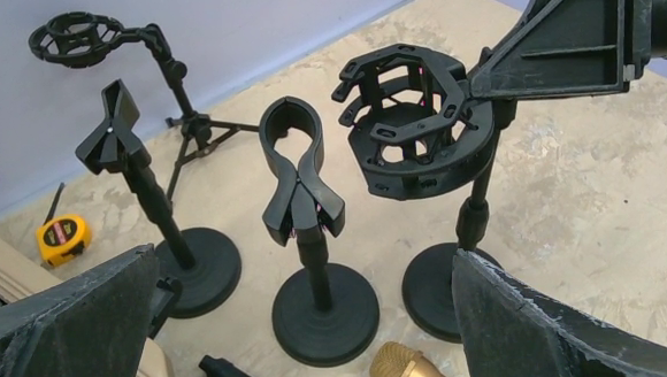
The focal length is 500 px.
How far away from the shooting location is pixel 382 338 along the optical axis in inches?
19.31

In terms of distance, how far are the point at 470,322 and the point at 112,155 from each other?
32.5 centimetres

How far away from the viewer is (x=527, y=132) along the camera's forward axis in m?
0.653

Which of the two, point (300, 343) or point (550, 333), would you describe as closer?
point (550, 333)

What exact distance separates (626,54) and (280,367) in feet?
1.273

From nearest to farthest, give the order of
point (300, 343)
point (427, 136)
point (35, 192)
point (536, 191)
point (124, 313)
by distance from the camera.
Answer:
1. point (124, 313)
2. point (427, 136)
3. point (300, 343)
4. point (536, 191)
5. point (35, 192)

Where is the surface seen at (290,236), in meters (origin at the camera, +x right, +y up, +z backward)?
(-0.029, -0.032, -0.337)

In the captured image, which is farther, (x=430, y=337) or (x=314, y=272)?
(x=430, y=337)

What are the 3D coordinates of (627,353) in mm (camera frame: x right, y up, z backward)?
(45, -25, -76)

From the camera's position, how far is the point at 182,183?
2.113ft

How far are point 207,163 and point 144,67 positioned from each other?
159 millimetres

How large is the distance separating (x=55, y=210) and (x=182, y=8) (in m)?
0.312

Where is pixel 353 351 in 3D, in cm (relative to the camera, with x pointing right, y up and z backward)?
(1.9, -15.5, -47.3)

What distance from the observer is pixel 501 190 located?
596 mm

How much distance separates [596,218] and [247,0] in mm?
543

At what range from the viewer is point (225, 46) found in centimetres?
73.1

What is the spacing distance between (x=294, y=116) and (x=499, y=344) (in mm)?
273

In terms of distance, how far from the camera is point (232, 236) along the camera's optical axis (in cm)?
58.5

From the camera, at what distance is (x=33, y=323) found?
0.086 metres

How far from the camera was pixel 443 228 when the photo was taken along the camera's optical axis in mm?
569

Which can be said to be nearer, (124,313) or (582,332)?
(582,332)

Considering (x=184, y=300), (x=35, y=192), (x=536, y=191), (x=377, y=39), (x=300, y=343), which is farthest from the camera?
(x=377, y=39)

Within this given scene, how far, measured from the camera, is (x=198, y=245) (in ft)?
1.837
